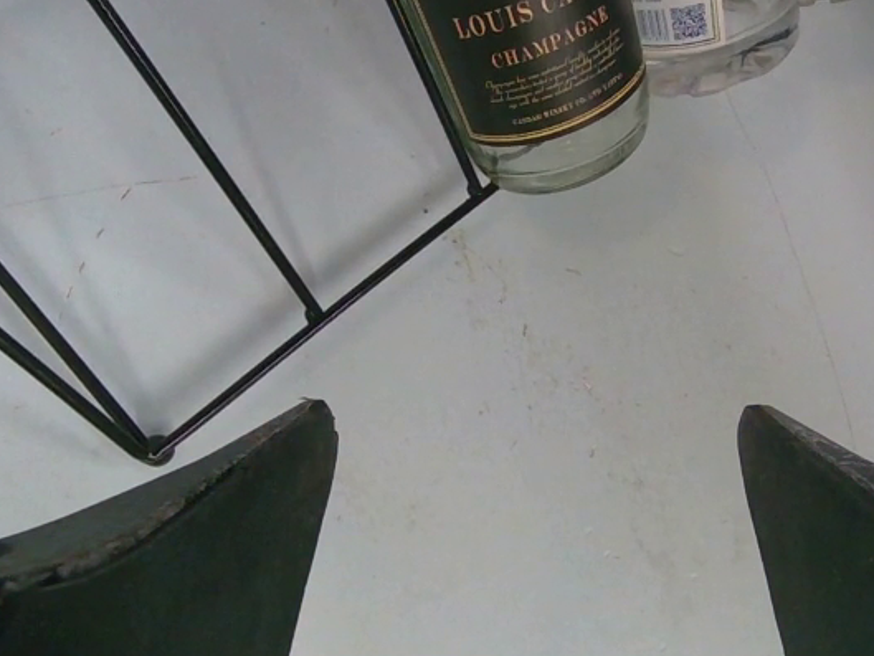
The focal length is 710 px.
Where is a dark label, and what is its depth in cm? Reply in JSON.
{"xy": [524, 7], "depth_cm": 23.4}
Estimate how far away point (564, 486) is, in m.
0.31
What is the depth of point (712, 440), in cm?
33.3
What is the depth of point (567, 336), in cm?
32.5
